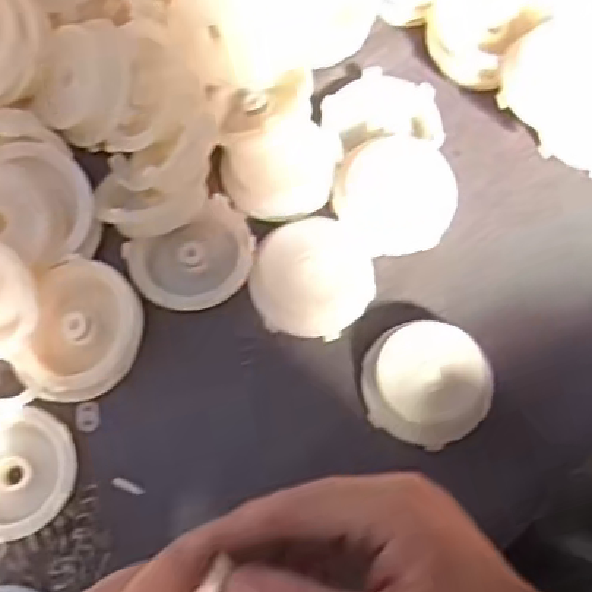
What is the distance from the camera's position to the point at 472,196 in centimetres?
39.0

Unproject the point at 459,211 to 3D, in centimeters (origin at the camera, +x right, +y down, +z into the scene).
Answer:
(7.7, -3.9, 38.6)

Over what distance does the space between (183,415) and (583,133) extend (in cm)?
22.5

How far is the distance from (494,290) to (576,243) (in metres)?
0.046

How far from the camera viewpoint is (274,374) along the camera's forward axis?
36.6 cm

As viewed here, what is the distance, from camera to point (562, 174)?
15.46 inches

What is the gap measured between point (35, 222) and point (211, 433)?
116mm

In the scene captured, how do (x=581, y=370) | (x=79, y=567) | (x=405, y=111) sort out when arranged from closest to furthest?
1. (x=79, y=567)
2. (x=581, y=370)
3. (x=405, y=111)

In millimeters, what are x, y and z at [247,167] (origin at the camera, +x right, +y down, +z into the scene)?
(-22, -59, 381)

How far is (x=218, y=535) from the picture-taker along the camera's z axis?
245 millimetres

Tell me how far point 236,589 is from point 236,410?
0.117 m

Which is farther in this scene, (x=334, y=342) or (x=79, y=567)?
(x=334, y=342)

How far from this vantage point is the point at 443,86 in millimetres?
413

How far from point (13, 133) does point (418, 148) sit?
0.177 meters

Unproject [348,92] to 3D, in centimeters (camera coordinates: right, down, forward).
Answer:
(2.5, -9.5, 39.3)

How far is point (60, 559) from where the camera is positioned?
0.327 metres

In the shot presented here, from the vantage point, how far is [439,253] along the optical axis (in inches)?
14.87

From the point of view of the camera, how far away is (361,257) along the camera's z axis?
1.222ft

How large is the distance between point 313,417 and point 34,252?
13.7 cm

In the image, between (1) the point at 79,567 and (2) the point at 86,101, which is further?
(2) the point at 86,101

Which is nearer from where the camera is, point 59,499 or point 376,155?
point 59,499

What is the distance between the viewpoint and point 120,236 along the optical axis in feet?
1.232

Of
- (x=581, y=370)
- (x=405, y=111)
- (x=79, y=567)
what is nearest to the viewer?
(x=79, y=567)
